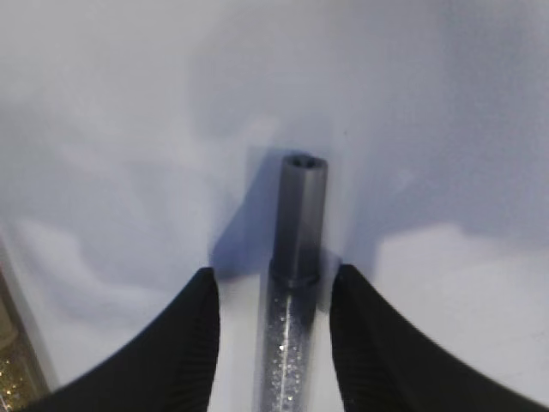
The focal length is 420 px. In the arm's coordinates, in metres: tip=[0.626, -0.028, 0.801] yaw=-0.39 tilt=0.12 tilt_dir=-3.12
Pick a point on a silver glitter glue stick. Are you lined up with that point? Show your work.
Silver glitter glue stick: pixel (292, 343)
Spot straight below the gripper: (272, 277)
Offset right in the image ≈ 0.006 m
Offset up in the image ≈ -0.015 m
Image right, in the arm's axes = (cos(yaw), sin(yaw)) = (cos(-0.39), sin(-0.39)) = (0.925, -0.380)
Image up, in the arm's axes = (-sin(yaw), cos(yaw)) = (0.380, 0.925)
Move = offset right × image right + offset up × image up = 0.006 × (0.925, -0.380) + (-0.015) × (0.380, 0.925) = (0.000, -0.016) m
Goal = tip + move = (0.626, -0.028) + (0.000, -0.016) = (0.626, -0.044) m
Distance to move = √(0.000² + (-0.016)²) = 0.016 m
Lined up (within 0.02 m)? 0.016 < 0.02, so yes
